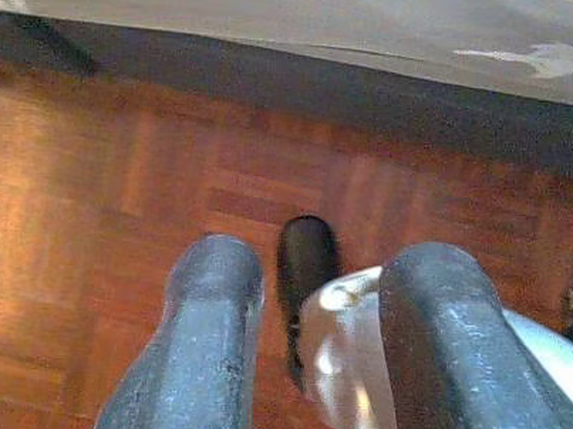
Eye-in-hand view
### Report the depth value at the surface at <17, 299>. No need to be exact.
Approx. 66 centimetres

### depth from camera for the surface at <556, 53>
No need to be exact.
Approx. 31 centimetres

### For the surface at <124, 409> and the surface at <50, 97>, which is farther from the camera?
The surface at <50, 97>

